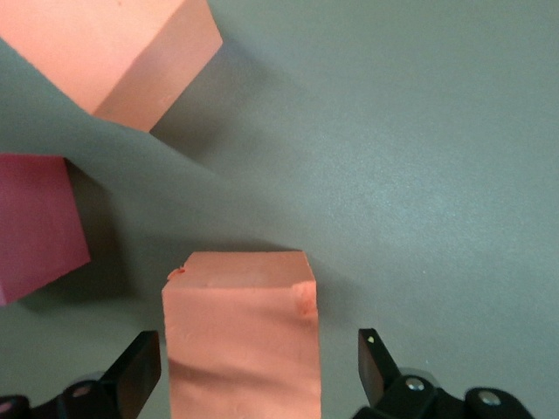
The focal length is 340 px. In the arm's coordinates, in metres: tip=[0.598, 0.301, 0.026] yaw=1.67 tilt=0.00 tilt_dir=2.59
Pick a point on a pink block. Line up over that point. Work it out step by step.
Pink block: pixel (44, 246)
Going straight down, the gripper lands at: (259, 333)
Gap right in the picture ≈ -0.099 m
Gap up in the picture ≈ 0.045 m
Picture right, in the arm's axes = (cos(yaw), sin(yaw)) = (cos(1.67), sin(1.67)) = (-0.099, 0.995)
Picture up, in the arm's axes = (-sin(yaw), cos(yaw)) = (-0.995, -0.099)
Move = gap right × picture right + gap up × picture up = -0.099 × (-0.099, 0.995) + 0.045 × (-0.995, -0.099) = (-0.035, -0.103) m
New position = tip + move = (0.598, 0.301) + (-0.035, -0.103) = (0.563, 0.198) m
Distance to move = √((-0.035)² + (-0.103)²) = 0.109 m
Already lined up (within 0.02 m)? 0.109 ≥ 0.02, so no
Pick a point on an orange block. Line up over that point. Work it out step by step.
Orange block: pixel (123, 57)
Going straight down, the gripper lands at: (259, 333)
Gap right in the picture ≈ -0.043 m
Gap up in the picture ≈ 0.120 m
Picture right, in the arm's axes = (cos(yaw), sin(yaw)) = (cos(1.67), sin(1.67)) = (-0.099, 0.995)
Picture up, in the arm's axes = (-sin(yaw), cos(yaw)) = (-0.995, -0.099)
Move = gap right × picture right + gap up × picture up = -0.043 × (-0.099, 0.995) + 0.120 × (-0.995, -0.099) = (-0.115, -0.055) m
New position = tip + move = (0.598, 0.301) + (-0.115, -0.055) = (0.483, 0.246) m
Distance to move = √((-0.115)² + (-0.055)²) = 0.127 m
Already lined up (within 0.02 m)? 0.127 ≥ 0.02, so no
